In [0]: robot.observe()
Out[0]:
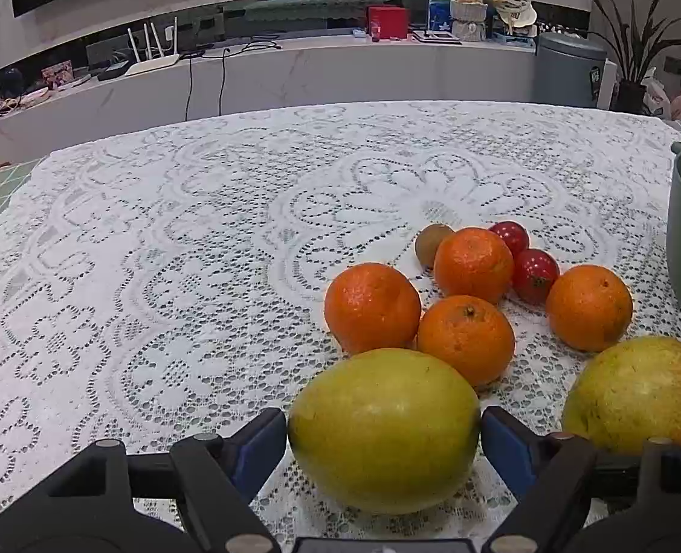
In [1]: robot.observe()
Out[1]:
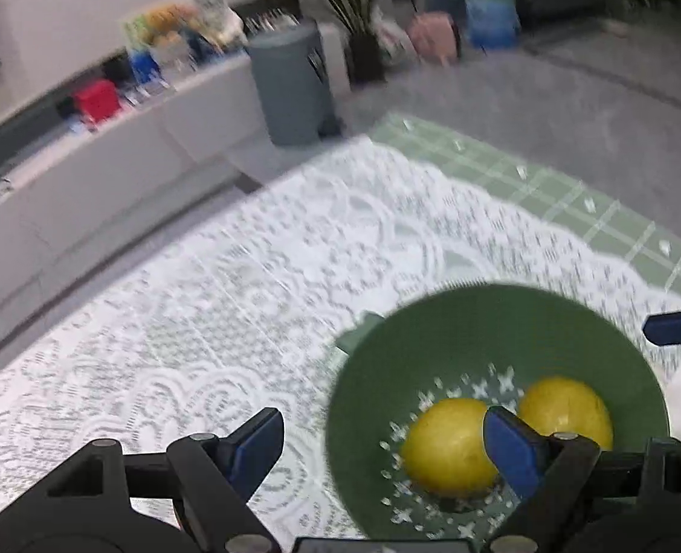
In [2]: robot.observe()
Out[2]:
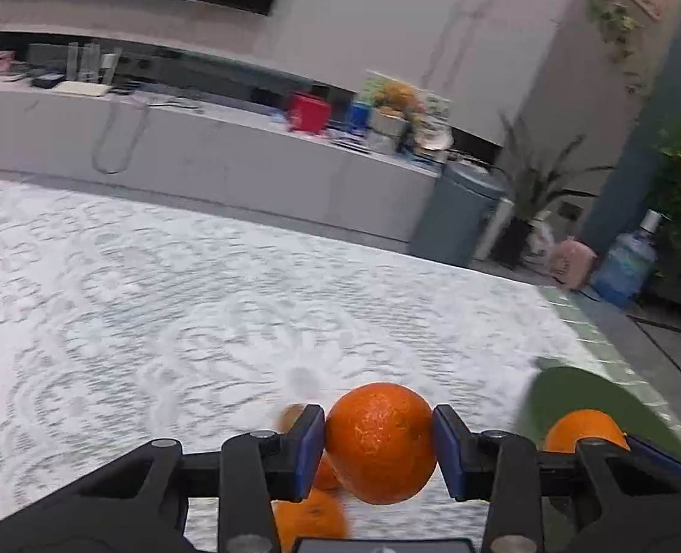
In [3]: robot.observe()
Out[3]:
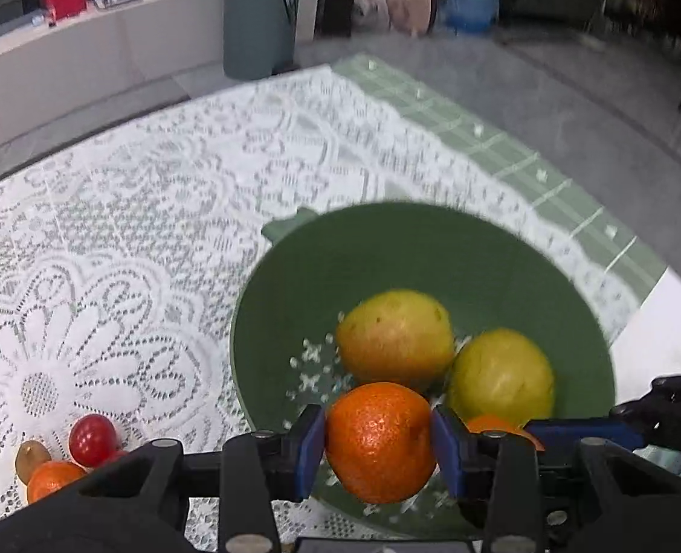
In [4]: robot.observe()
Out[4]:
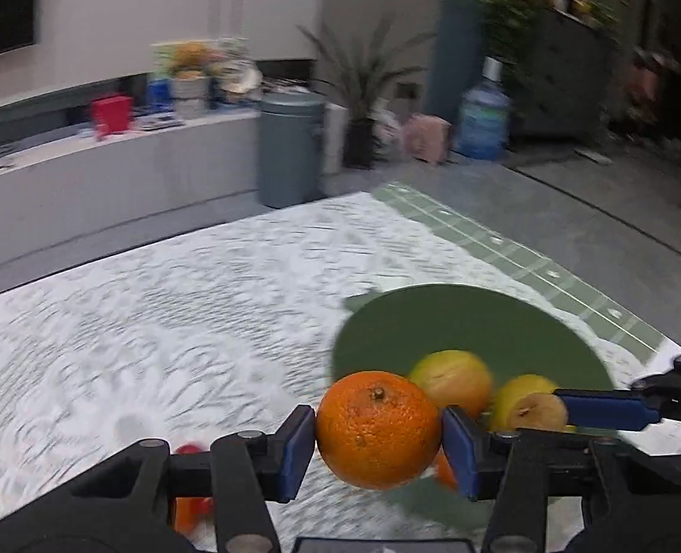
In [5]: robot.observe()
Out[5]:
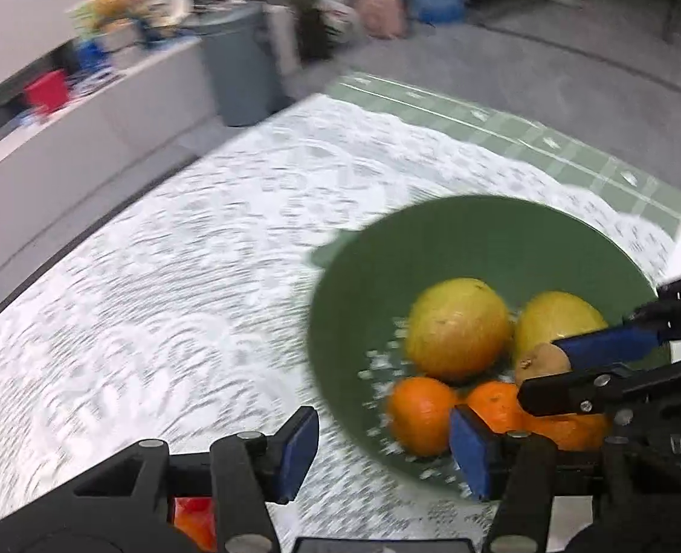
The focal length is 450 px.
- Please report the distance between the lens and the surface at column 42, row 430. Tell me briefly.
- About 0.30 meters.
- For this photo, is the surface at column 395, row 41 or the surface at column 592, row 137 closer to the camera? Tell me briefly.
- The surface at column 592, row 137 is closest.
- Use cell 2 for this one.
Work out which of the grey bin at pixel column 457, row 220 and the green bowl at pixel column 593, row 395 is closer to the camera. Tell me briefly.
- The green bowl sits closer.
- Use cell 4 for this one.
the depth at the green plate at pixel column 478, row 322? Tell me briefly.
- The depth is 0.35 meters.
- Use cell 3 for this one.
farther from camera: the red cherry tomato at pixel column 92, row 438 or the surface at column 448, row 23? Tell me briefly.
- The surface at column 448, row 23 is further away.
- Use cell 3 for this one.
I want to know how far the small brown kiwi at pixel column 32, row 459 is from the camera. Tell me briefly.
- 0.20 meters from the camera.
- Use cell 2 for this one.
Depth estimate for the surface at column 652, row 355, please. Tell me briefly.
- It's roughly 1.78 meters from the lens.
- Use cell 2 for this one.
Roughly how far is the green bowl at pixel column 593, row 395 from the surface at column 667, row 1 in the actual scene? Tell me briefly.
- Roughly 2.57 meters.
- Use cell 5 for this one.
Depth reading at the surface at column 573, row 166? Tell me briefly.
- I'd estimate 0.42 meters.
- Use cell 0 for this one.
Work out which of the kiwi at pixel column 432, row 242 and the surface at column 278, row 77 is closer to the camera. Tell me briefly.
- The kiwi at pixel column 432, row 242 is nearer.
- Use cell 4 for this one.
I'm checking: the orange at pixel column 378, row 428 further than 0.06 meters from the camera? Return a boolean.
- True
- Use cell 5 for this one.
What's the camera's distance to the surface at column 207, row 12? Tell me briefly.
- 1.44 meters from the camera.
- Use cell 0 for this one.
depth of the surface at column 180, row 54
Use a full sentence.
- The camera is 1.47 meters from the surface at column 180, row 54.
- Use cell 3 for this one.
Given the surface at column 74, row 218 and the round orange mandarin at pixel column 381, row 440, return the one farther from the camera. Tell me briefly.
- That's the surface at column 74, row 218.
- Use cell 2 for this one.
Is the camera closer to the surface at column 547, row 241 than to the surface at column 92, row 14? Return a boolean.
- False
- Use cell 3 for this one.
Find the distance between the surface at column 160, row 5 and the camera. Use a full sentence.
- The camera is 1.19 meters from the surface at column 160, row 5.
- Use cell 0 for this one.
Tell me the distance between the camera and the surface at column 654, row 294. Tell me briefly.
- That's 0.24 meters.
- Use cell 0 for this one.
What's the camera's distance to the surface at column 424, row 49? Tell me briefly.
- The depth is 1.41 meters.
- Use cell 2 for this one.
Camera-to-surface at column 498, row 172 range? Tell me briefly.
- Estimated at 2.02 meters.
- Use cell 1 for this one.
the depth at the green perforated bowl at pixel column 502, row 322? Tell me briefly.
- It's 0.29 meters away.
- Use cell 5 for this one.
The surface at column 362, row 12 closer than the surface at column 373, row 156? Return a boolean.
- False
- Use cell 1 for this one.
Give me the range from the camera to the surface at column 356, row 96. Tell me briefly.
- I'd say 1.78 meters.
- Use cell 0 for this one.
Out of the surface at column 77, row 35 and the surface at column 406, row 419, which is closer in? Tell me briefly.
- The closer one is the surface at column 406, row 419.
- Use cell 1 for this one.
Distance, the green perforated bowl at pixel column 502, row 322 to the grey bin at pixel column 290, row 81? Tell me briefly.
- ~1.29 meters
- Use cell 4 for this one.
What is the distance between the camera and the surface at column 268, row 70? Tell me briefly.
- Roughly 1.81 meters from the viewpoint.
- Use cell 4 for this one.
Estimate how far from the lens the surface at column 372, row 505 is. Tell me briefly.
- Approximately 0.27 meters.
